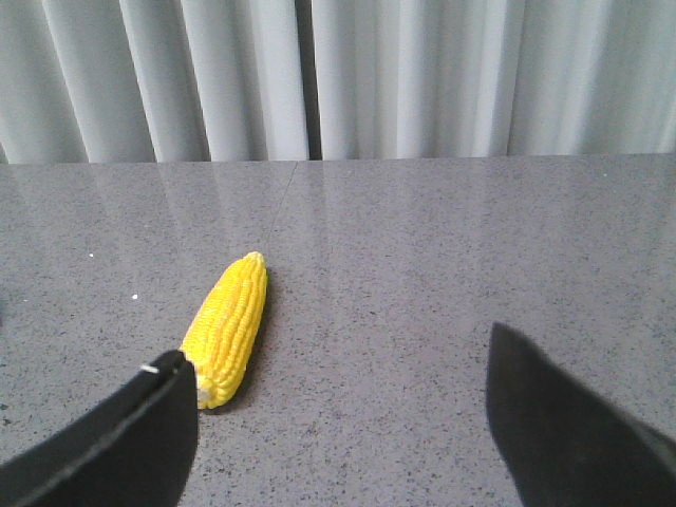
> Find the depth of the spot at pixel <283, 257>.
~55 cm
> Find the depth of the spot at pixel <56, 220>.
~66 cm
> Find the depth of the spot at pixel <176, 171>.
~77 cm
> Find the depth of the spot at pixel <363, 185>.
~69 cm
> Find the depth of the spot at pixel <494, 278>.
~50 cm
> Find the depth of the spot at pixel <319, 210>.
~64 cm
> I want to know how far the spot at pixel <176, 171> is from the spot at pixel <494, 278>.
~49 cm
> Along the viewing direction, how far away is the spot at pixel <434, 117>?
~75 cm
